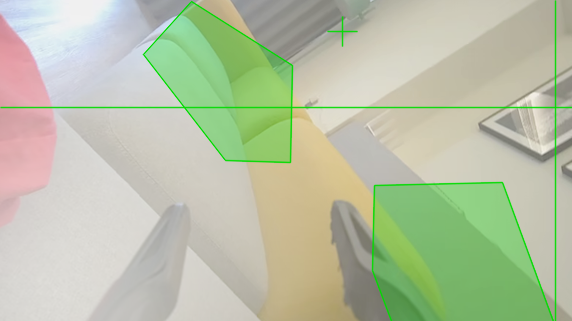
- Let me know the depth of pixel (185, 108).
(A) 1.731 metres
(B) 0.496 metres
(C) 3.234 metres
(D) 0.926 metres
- D
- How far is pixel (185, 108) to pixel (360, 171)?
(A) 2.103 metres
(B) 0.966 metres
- B
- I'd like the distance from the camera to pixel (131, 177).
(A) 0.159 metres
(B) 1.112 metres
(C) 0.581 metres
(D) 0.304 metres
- C
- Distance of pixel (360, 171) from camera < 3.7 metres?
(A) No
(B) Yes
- B
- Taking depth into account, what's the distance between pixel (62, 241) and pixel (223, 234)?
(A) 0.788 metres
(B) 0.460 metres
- B
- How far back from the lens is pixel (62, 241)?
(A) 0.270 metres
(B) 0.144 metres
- A
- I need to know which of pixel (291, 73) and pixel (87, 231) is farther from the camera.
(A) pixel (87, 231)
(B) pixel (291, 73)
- B
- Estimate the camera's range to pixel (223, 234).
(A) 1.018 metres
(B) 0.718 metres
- B
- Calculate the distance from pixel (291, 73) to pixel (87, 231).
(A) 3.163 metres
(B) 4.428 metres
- A
